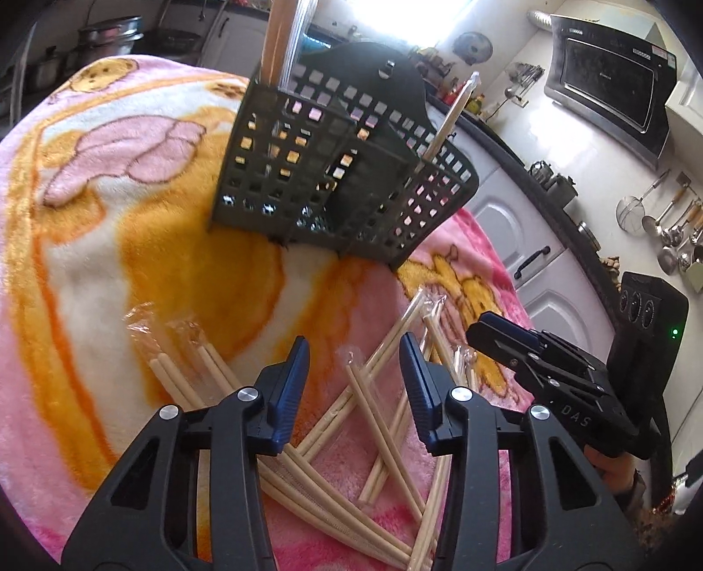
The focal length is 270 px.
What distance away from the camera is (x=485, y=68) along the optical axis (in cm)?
139.3

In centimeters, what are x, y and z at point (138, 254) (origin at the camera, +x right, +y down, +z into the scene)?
(-12.8, -1.5, 12.7)

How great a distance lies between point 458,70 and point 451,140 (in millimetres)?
1092

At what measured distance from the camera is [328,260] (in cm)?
21.4

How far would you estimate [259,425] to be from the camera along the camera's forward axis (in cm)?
6.9

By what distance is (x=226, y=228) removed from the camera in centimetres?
17.6

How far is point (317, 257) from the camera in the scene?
209 mm

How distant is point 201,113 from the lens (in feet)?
0.814

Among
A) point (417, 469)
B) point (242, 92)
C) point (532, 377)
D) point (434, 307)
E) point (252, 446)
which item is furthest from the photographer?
point (242, 92)

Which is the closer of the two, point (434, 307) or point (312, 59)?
point (312, 59)

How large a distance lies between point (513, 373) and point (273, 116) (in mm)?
339

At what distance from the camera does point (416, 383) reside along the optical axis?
8.7cm

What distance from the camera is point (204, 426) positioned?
6.6cm

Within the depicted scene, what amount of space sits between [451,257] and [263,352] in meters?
0.275

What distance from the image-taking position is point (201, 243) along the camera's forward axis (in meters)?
0.158

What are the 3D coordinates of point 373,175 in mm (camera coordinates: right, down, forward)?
(15, -70, 172)

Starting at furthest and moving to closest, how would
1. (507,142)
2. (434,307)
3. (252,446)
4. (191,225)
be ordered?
(507,142) > (434,307) > (191,225) > (252,446)

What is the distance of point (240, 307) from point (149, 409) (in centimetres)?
8.0

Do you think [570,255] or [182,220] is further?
[570,255]

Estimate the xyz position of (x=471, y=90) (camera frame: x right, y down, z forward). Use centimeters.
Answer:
(11.7, -18.4, 19.6)

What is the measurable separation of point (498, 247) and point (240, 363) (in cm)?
75.7

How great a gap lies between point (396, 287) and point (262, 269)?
0.119 metres

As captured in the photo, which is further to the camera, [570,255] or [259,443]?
[570,255]
